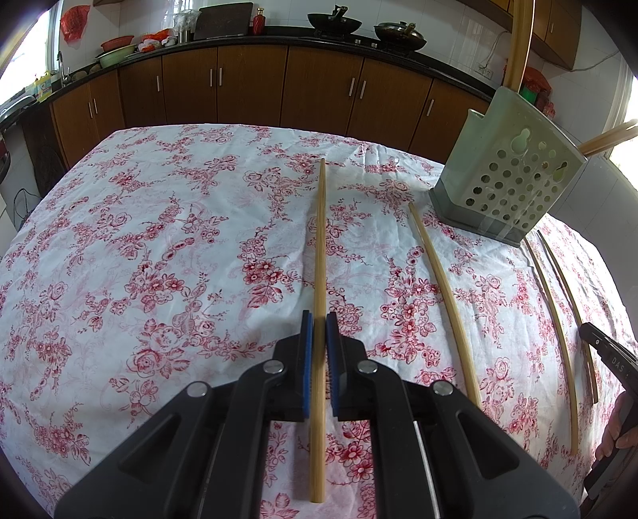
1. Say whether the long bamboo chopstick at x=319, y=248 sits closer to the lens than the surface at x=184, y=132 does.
Yes.
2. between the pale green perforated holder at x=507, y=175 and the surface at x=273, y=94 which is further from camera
The surface at x=273, y=94.
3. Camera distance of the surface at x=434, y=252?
17.6 centimetres.
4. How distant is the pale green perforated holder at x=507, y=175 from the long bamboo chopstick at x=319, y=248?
17.9 centimetres.
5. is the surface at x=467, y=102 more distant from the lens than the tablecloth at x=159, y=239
Yes.
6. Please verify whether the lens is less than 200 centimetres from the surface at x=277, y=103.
Yes.
